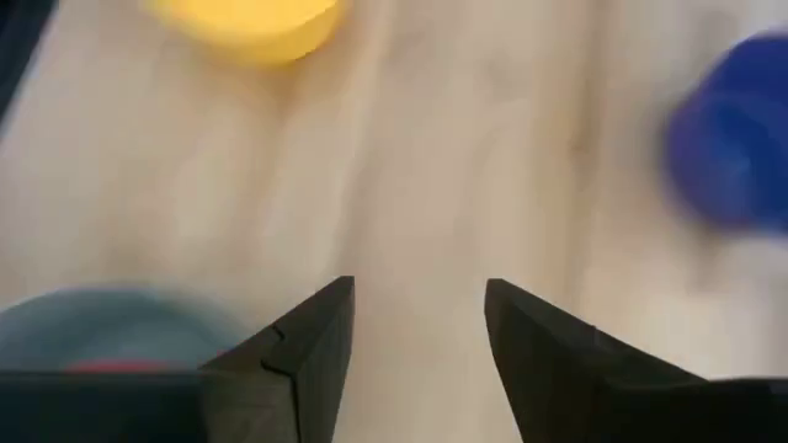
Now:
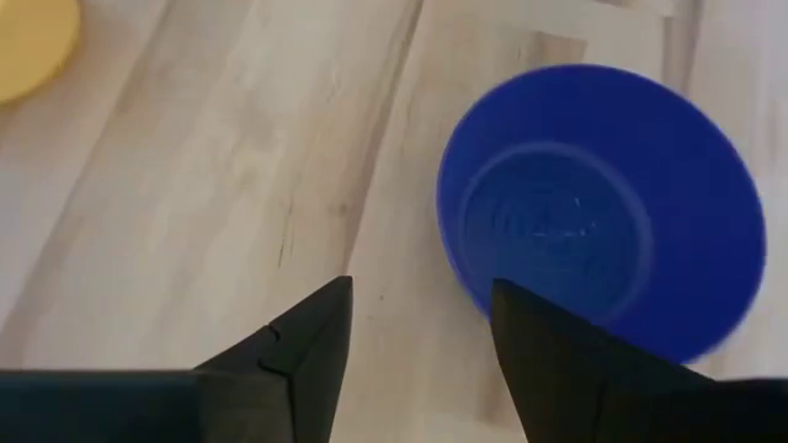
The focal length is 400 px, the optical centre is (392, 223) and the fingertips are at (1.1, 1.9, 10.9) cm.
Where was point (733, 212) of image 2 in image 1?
out of view
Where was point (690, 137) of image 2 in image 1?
out of view
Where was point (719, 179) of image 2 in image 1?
out of view
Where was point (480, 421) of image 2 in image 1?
[690, 295]
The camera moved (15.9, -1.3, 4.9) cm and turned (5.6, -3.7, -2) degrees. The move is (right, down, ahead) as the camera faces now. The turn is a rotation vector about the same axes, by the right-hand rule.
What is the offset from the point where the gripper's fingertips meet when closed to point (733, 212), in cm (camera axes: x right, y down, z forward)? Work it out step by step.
In image 1: out of view, so can't triangulate
Depth by eye ≈ 16.3 cm
Right of the camera ≈ 14.1 cm
Down from the camera ≈ -0.5 cm
Offset = (right, down, depth) - fingertips = (14.1, -0.5, 16.3) - (1.1, 1.9, 10.9) = (13.0, -2.4, 5.4) cm
If I closed now, would that point be between the fingertips? no
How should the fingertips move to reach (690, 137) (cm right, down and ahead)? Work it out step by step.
In image 1: out of view, so can't triangulate
Depth by eye ≈ 17.6 cm
Right of the camera ≈ 13.3 cm
Down from the camera ≈ -3.8 cm
Offset = (right, down, depth) - fingertips = (13.3, -3.8, 17.6) - (1.1, 1.9, 10.9) = (12.2, -5.7, 6.7) cm
If I closed now, would that point be between the fingertips? no
